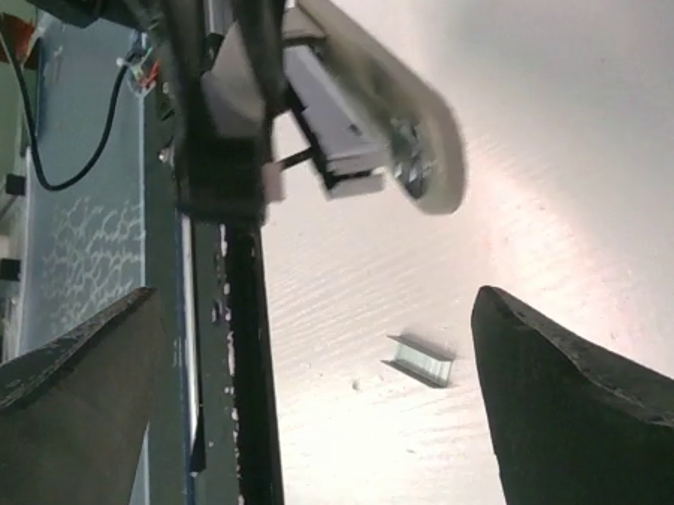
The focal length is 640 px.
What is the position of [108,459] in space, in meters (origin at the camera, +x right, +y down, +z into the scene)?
(-0.039, 0.035, 0.111)

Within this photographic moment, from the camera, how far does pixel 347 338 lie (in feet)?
1.08

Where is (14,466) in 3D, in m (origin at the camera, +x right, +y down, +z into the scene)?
(-0.039, 0.026, 0.077)

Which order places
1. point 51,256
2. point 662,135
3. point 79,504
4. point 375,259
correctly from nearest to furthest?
point 79,504
point 662,135
point 375,259
point 51,256

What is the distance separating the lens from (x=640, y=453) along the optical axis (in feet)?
0.24

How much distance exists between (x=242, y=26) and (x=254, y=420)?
0.28 metres

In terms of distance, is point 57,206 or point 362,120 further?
point 57,206

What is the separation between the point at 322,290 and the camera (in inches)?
13.80

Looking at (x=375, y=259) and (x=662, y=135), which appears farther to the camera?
(x=375, y=259)

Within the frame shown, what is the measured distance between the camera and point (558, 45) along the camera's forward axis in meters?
0.25

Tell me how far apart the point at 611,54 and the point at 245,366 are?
0.28 meters

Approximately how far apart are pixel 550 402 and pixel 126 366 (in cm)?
7.5

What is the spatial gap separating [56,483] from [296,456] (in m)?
0.27

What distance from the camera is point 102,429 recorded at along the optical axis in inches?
4.25

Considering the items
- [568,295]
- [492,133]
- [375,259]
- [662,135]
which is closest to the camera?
[662,135]

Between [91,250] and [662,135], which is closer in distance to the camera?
[662,135]

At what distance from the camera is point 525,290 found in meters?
0.25

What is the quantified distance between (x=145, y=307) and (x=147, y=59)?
0.49m

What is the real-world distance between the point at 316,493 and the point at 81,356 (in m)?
0.26

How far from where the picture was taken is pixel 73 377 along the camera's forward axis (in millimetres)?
95

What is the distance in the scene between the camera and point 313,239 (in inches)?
14.25

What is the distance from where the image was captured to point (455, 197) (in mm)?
180

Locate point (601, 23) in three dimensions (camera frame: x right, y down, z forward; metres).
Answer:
(0.100, -0.087, 0.240)
